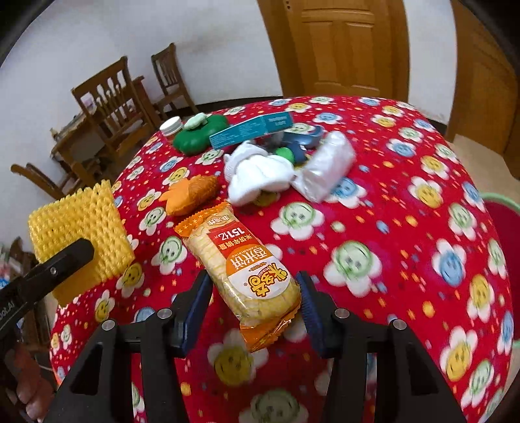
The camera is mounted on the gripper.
| range to the orange rice-cracker packet | 0.097 metres |
| the orange rice-cracker packet grip opening | 0.035 metres |
